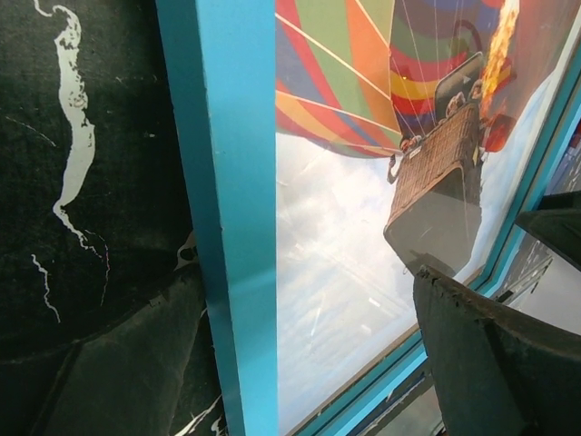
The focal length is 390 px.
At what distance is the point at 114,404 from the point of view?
86 mm

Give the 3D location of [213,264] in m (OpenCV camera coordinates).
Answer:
(-0.026, 0.016, 0.133)

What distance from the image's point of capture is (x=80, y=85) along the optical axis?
0.097 meters

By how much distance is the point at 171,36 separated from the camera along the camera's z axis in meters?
0.096

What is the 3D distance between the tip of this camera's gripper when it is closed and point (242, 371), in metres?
0.053

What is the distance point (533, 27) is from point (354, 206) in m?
0.159

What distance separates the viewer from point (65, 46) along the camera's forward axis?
0.091 metres

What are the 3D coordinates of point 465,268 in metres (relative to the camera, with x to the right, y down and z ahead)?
(0.170, 0.049, 0.371)

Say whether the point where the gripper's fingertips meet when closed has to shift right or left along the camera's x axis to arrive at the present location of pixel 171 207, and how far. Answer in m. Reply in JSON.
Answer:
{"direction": "left", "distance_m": 0.045}

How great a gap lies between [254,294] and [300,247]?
0.042m

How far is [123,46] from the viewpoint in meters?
0.099

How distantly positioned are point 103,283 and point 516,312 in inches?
4.71

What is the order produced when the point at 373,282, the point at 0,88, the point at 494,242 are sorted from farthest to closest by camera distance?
the point at 494,242, the point at 373,282, the point at 0,88

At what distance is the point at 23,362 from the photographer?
0.059 meters

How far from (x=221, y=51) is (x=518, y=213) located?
35.8 centimetres

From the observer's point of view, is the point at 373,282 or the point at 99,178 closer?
the point at 99,178

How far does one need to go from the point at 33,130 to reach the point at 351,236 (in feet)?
0.481

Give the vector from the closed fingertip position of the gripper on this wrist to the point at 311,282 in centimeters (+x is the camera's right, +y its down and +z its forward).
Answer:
(0.5, 1.4, 5.2)

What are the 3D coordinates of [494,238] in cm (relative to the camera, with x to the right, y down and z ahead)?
(20.8, 2.1, 38.7)

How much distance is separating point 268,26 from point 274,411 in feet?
0.600

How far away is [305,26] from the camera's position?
0.123 m

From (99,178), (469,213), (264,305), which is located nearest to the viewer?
(99,178)

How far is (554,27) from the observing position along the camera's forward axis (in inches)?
9.55

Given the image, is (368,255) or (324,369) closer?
(368,255)

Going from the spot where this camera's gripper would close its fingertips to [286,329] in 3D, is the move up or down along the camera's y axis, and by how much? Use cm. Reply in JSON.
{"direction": "down", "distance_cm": 3.9}

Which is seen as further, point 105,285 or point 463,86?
point 463,86

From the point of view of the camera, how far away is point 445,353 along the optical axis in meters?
0.109
